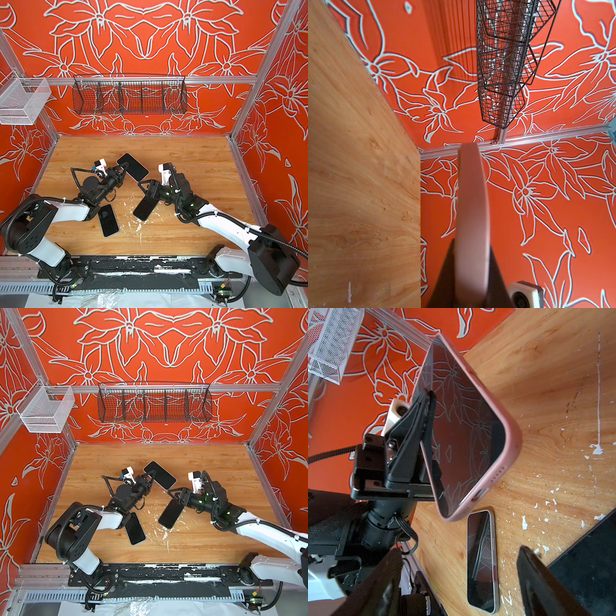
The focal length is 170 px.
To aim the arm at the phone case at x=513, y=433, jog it 24 millimeters to the right and 62 millimeters up.
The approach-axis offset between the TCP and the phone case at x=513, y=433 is 10 millimeters.
